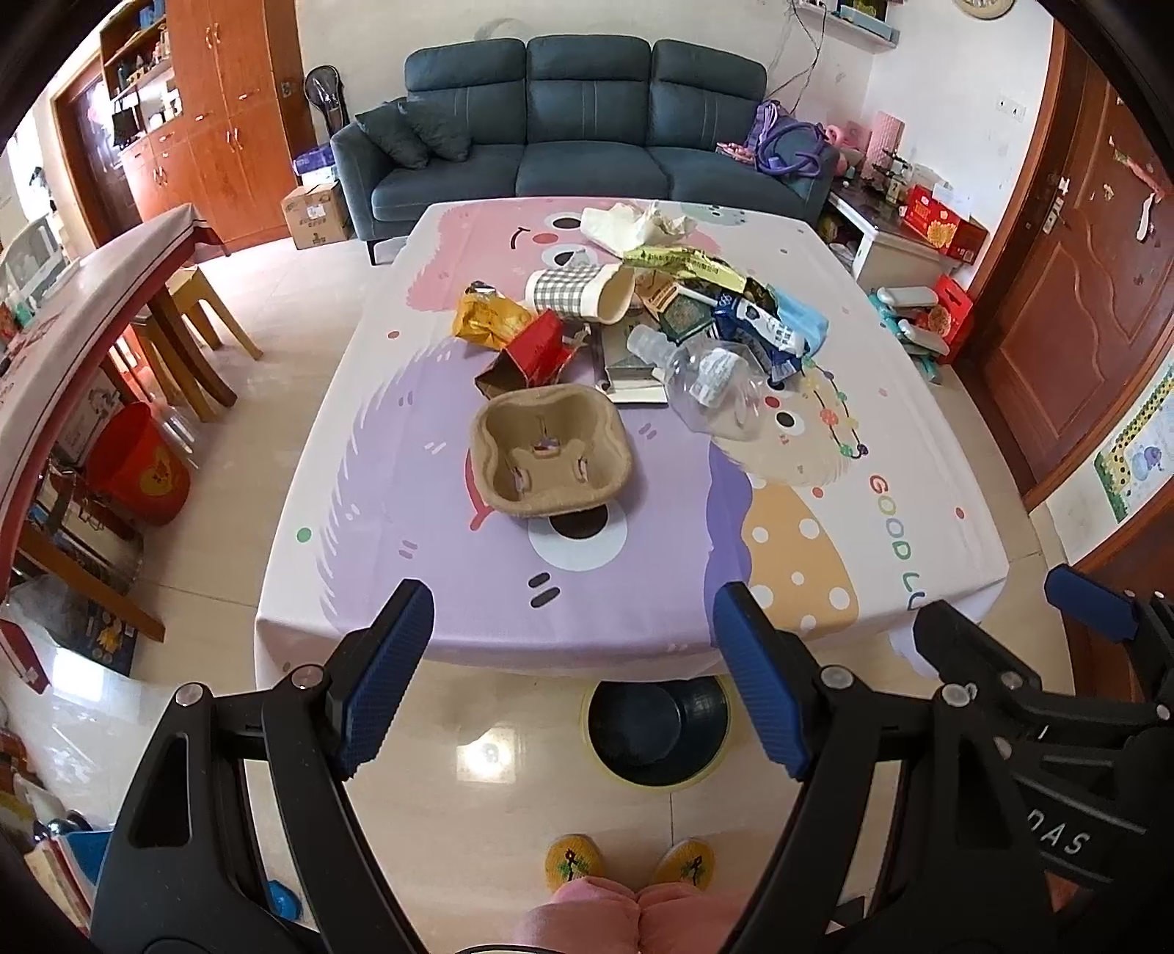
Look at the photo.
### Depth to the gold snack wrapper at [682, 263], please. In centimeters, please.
37.5 centimeters

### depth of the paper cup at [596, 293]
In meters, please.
0.359 meters

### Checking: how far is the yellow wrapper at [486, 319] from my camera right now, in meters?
0.404 meters

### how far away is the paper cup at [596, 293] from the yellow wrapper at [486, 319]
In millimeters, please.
110 millimeters

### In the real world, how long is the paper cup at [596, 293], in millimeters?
100 millimeters

